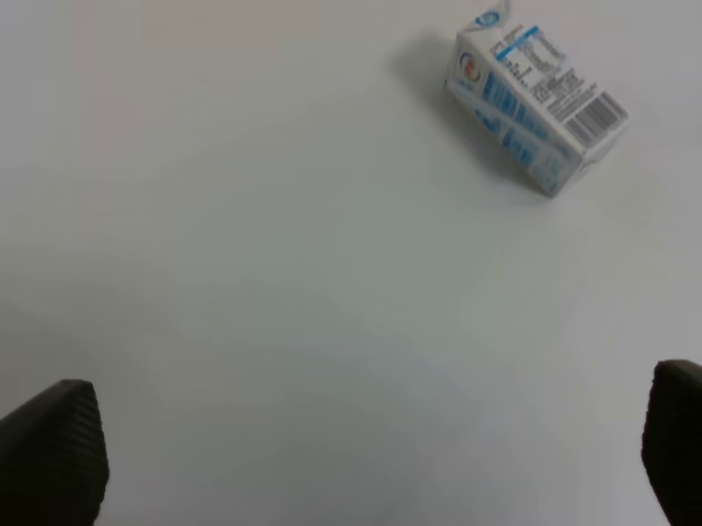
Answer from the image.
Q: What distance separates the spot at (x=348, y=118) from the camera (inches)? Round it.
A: about 17in
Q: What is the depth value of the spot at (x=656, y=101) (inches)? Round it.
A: about 17in
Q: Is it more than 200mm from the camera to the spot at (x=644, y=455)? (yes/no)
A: no
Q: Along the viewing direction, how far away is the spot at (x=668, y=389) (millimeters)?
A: about 112mm
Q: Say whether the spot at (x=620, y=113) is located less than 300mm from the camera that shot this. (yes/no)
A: no
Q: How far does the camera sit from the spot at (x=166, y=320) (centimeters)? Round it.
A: about 41cm
